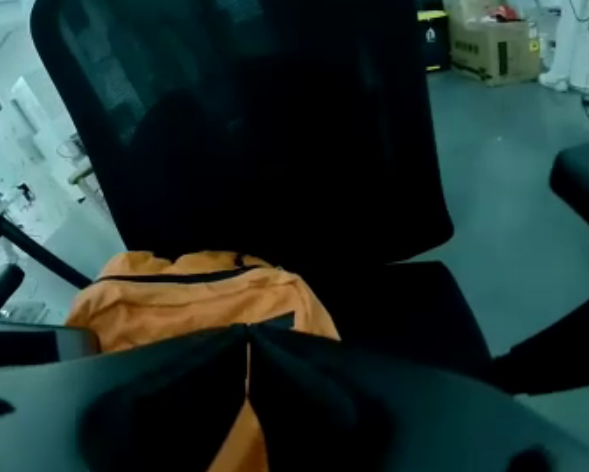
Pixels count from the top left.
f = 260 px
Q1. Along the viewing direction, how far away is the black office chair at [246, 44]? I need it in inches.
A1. About 8.7 in.

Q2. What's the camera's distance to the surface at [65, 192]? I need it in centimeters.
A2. About 261.4 cm.

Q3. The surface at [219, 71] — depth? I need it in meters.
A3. About 0.238 m.

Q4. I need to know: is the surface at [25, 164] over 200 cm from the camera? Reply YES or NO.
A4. YES.

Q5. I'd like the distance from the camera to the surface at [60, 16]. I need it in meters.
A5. About 0.194 m.

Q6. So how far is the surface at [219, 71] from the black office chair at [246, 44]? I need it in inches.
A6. About 1.6 in.

